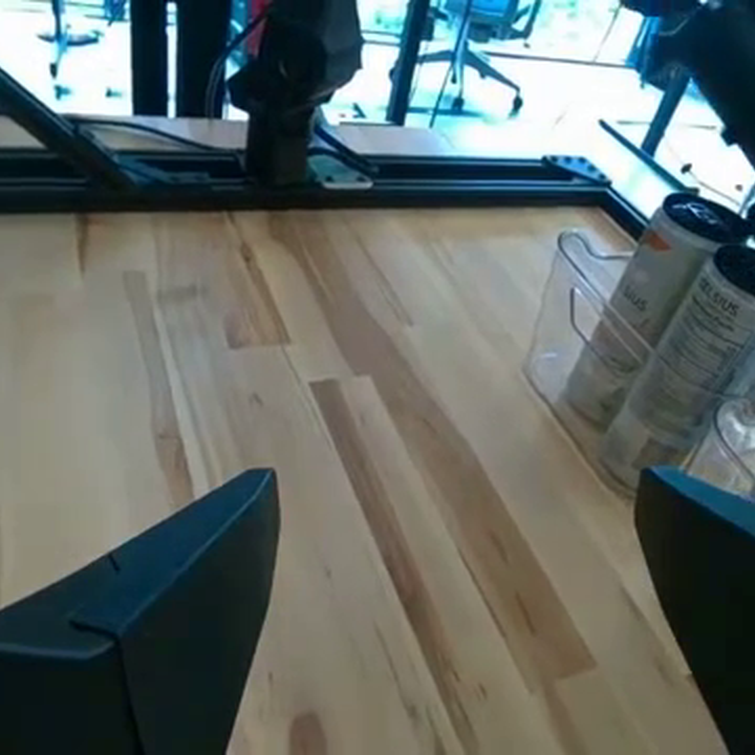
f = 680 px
> How much does the wrist need to advance for the fingertips to be even with the silver-white soda can at pixel (691, 227)? Reply in plain English.
29.8 cm from the fingertips.
> L/R offset to the silver-white soda can at pixel (691, 227) from the tips? Reply in plain English.
Something like 15.2 cm right.
